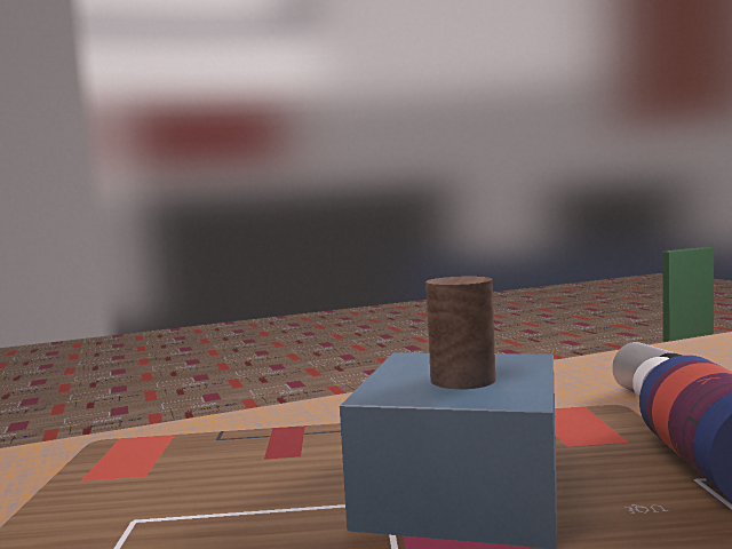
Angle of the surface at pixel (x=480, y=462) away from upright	0°
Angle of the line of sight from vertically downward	84°
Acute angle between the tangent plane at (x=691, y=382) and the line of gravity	57°
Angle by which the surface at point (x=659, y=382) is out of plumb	37°
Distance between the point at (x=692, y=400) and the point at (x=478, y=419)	111 mm
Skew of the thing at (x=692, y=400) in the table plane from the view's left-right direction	88°
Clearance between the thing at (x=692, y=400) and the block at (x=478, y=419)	46 mm
